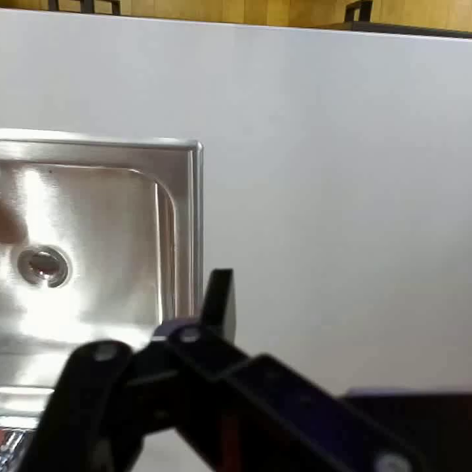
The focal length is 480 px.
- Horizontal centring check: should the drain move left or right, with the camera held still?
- Right
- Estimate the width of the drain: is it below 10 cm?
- Yes
